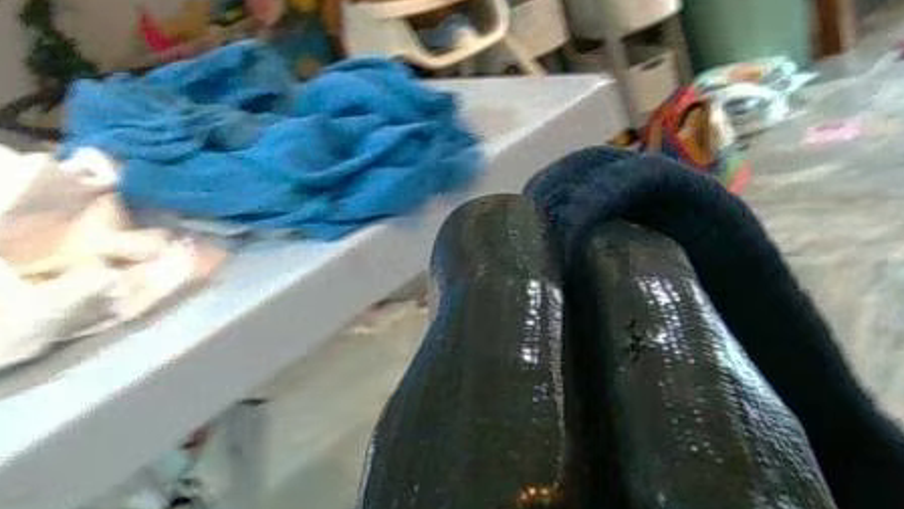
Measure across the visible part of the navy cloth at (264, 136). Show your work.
Actual span ≈ 27.9 cm
Edges: (68, 111), (478, 165)
Span in pixels = √((478 - 68)² + (165 - 111)²) = 414 px
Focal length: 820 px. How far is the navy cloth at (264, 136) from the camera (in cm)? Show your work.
Depth = focal length · actual span / span in pixels = 820 · 27.9 / 414 = 55.3 cm
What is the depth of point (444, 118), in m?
0.551
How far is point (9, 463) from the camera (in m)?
0.370
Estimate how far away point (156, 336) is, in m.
0.439
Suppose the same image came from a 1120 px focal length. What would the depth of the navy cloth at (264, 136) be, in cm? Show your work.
Depth = focal length · actual span / span in pixels = 1120 · 27.9 / 414 = 75.5 cm
